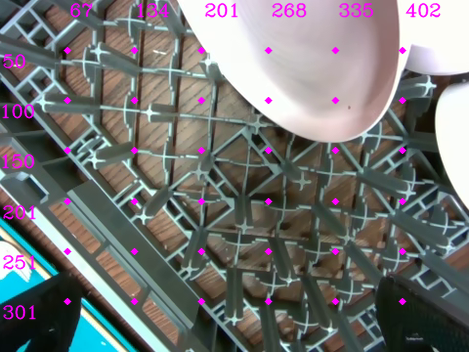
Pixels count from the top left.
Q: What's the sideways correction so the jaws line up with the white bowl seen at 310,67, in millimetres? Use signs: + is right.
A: 50
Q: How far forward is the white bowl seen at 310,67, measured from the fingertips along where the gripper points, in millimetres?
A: 133
